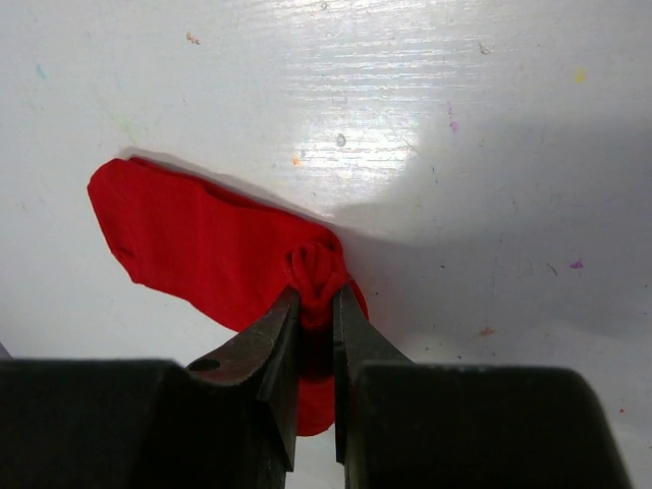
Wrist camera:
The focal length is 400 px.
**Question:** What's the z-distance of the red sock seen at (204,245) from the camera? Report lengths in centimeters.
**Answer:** around 18.4 centimeters

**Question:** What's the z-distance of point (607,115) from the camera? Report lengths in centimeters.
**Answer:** around 9.5 centimeters

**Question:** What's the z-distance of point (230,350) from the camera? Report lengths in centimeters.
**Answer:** around 8.3 centimeters

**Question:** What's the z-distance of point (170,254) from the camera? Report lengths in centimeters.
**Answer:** around 20.1 centimeters

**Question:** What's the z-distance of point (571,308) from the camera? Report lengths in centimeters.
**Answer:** around 12.5 centimeters

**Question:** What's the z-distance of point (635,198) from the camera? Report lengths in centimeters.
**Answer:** around 10.1 centimeters

